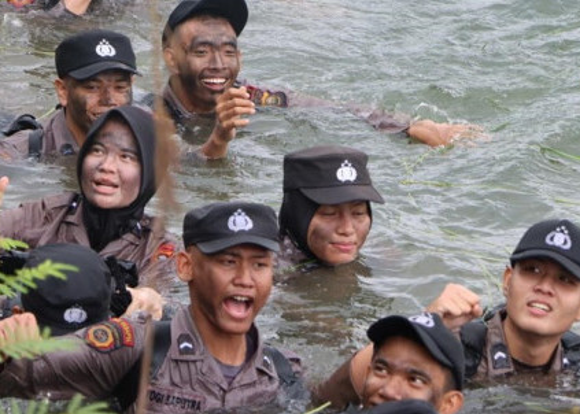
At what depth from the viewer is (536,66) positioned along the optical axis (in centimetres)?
1863

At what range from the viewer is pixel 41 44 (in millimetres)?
18765

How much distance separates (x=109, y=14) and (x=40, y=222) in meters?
7.21

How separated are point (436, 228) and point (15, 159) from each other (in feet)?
8.10

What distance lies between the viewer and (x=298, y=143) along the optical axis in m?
16.7

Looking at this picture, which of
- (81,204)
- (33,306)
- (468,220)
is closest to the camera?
(33,306)

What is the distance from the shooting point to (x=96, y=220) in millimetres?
12511

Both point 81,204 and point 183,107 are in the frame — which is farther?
point 183,107

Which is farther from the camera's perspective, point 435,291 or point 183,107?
point 183,107

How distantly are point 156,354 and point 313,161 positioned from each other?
9.74ft

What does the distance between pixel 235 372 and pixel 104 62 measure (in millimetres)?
4367

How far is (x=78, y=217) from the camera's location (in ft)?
41.1

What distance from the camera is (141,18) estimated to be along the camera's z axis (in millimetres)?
19739

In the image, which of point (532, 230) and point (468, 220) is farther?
point (468, 220)

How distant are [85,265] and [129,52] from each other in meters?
4.42

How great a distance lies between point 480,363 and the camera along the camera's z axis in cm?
1163

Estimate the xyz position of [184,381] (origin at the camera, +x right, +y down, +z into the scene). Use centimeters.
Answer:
(-42, 70, 1050)

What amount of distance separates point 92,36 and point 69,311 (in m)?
4.53

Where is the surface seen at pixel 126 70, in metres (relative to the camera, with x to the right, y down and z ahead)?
(-0.93, -0.77, 14.81)

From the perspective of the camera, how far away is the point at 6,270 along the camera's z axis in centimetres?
1134

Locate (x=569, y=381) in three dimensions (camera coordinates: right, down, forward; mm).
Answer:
(1273, 796, 11872)

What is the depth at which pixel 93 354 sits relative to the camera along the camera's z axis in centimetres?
1009

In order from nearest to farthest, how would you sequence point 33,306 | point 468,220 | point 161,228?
1. point 161,228
2. point 33,306
3. point 468,220
